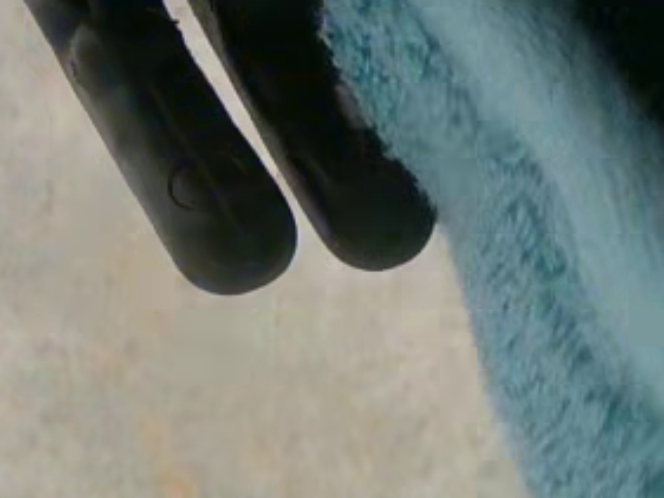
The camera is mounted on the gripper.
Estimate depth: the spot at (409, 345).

73.8 cm

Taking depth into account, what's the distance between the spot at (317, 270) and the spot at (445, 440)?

17.4 cm

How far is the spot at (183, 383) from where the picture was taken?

75.4 cm

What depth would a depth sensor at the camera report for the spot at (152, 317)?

77.8 cm

